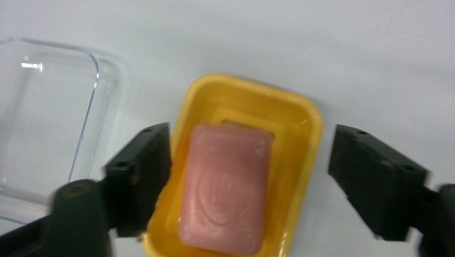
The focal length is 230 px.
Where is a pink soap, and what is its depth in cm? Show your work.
Location: (221, 221)
Endpoints: (185, 184), (265, 193)
Apparent size = √((265 − 185)² + (193 − 184)²) = 81 px
Physical size ≈ 4.9 cm
Distance from the camera = focal length × physical size ÷ apparent size = 230 × 4.9 ÷ 81 = 13.9 cm
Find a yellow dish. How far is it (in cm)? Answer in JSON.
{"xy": [226, 99], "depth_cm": 17.0}
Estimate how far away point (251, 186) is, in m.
0.140
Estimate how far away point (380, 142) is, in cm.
8.5
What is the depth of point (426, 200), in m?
0.068
